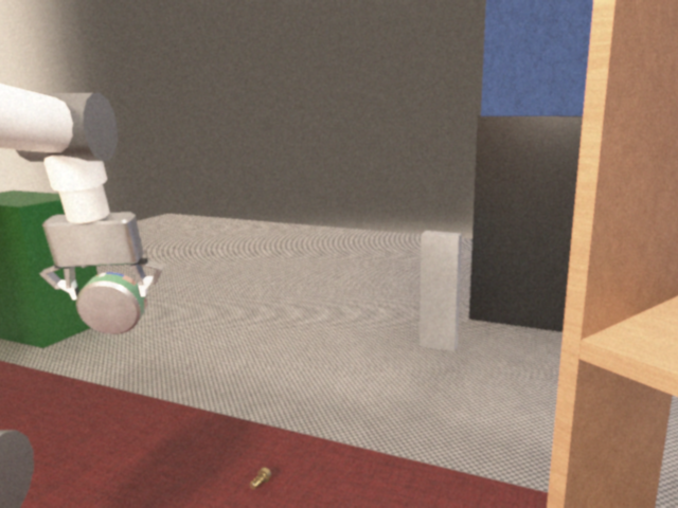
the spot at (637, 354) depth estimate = 355 millimetres
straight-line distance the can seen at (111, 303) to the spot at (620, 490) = 649 millimetres
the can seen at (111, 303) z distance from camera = 761 millimetres
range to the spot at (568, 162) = 2596 millimetres
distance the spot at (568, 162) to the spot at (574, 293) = 2467 millimetres
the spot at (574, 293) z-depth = 376 millimetres
